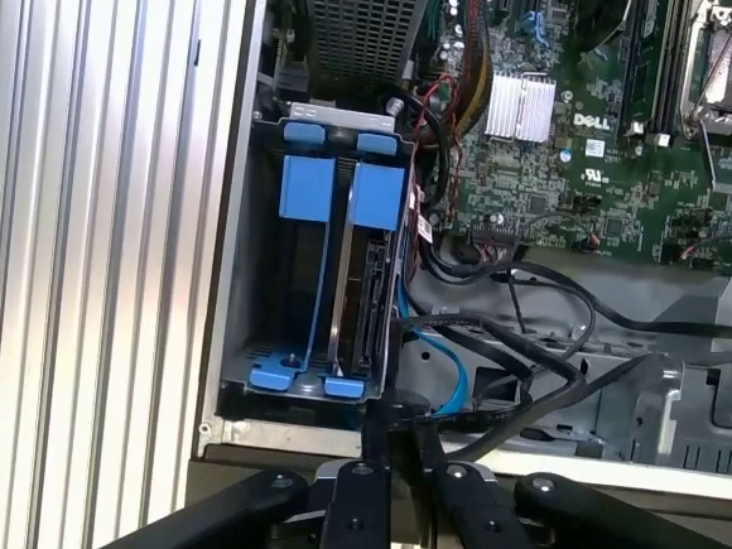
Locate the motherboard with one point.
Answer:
(559, 130)

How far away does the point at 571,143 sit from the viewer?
1.161 feet

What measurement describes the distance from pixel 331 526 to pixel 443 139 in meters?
0.226

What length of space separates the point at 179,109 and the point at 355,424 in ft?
0.902

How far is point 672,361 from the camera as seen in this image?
22.3 cm

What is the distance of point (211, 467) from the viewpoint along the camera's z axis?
194 millimetres

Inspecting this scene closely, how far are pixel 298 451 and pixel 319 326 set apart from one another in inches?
2.77

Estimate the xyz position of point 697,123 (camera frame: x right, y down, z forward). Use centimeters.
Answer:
(23.3, -10.6, 35.4)

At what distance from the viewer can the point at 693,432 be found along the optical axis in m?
0.279

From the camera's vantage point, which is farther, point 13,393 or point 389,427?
point 13,393

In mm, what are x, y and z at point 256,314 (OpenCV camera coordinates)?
(-66, 24, 299)

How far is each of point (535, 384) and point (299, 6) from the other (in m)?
0.220

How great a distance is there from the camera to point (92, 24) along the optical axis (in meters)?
0.353

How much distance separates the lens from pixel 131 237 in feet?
1.171

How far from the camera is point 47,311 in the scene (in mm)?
349

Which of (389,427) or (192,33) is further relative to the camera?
(192,33)

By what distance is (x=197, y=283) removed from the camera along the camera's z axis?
0.363 m
